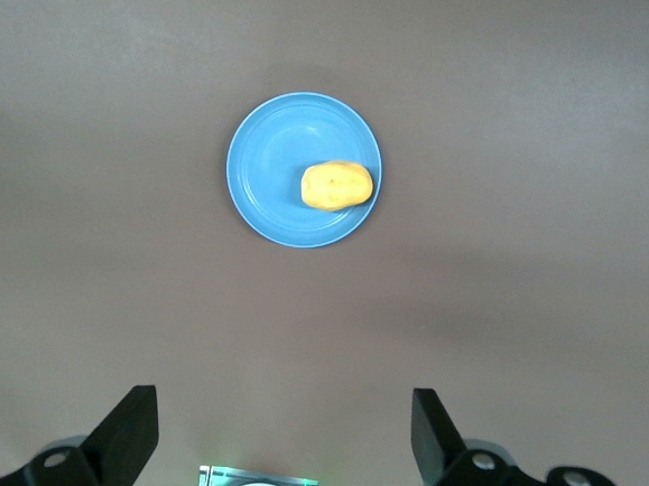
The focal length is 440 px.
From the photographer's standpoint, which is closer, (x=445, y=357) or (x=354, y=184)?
(x=354, y=184)

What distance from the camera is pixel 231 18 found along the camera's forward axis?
531mm

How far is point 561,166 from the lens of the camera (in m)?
0.59

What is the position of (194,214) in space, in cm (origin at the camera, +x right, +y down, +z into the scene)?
(-17.9, -3.9, 59.3)

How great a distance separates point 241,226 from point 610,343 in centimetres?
58.0

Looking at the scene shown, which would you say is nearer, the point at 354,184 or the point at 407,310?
the point at 354,184

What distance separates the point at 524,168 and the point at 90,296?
0.64 meters

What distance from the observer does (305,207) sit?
1.933 ft

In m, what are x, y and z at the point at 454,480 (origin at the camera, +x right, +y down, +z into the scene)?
(0.030, 0.054, 0.099)

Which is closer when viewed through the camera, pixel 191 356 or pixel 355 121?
pixel 355 121

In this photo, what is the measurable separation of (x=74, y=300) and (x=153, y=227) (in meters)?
0.17

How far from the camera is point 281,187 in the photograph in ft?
1.91

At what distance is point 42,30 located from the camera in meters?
0.53

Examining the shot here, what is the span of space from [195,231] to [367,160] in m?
0.25

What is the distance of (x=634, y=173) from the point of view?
0.59 metres

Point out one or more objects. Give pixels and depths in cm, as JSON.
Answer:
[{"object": "potato", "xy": [336, 186], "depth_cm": 53.6}]

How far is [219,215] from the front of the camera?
595 millimetres

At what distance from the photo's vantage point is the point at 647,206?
1.995 feet
